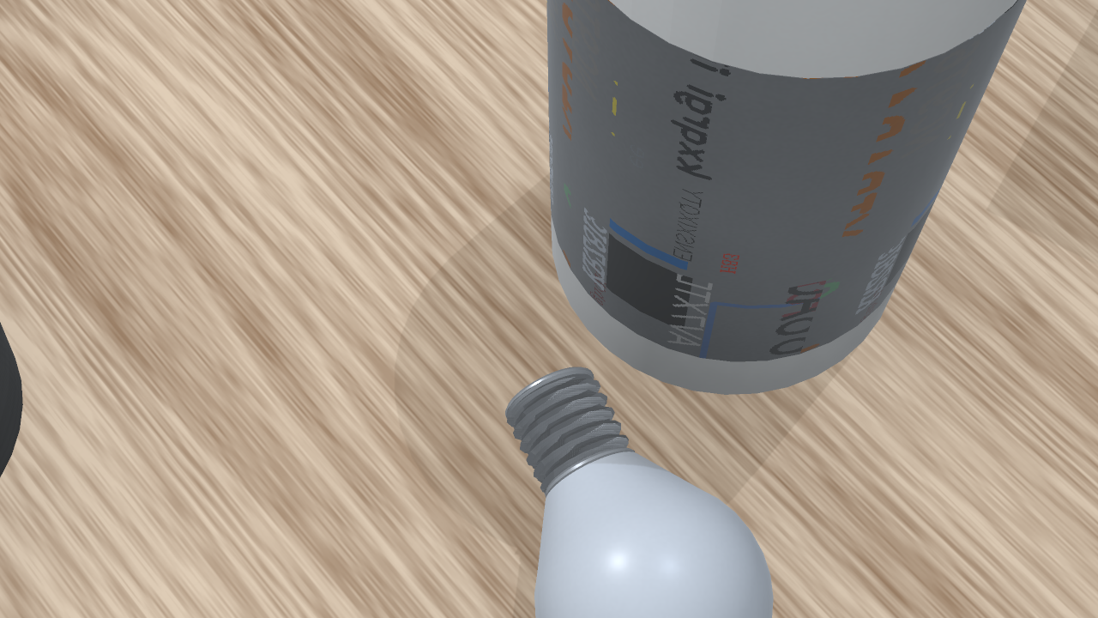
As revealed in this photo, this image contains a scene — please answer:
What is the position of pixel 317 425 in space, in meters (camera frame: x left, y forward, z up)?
(0.042, 0.263, -0.021)

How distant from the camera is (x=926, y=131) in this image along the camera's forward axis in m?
0.20

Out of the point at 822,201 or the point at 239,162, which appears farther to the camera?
the point at 239,162

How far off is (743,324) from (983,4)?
7.9cm

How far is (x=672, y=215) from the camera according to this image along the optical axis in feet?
0.70

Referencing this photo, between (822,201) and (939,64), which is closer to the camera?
(939,64)

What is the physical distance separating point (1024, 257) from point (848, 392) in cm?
4.5

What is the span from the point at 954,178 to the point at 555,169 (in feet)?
0.29

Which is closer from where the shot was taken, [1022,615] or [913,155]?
[913,155]

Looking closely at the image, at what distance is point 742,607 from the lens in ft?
0.71

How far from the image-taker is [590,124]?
209 mm

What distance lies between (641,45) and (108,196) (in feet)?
0.46

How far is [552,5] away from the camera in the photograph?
0.20 m

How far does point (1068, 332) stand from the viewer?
0.27m

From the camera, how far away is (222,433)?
0.26 metres

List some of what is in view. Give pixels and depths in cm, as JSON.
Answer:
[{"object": "bulb", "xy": [626, 519], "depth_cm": 21.8}]

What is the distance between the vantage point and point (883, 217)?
0.21 meters

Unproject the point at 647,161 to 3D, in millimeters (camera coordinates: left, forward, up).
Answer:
(-14, 204, 21)
